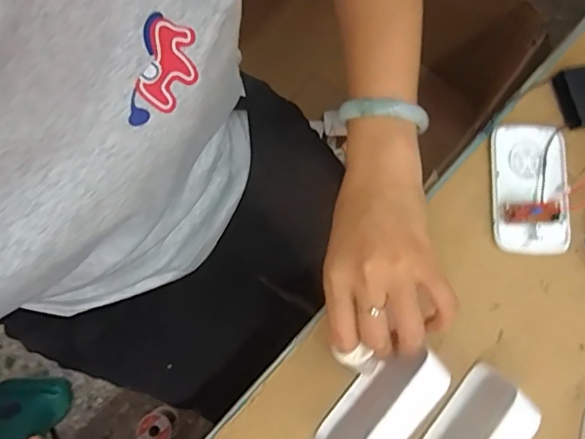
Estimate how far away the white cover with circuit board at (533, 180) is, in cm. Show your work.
Endpoints: (528, 124), (531, 255)
Physical size ~ 10.0 cm
Size in pixels = sqrt((531 - 528)**2 + (255 - 124)**2) = 131 px
Focal length ~ 510 px
Depth = focal length * physical size / size in pixels = 510 * 10.0 / 131 = 38.9 cm
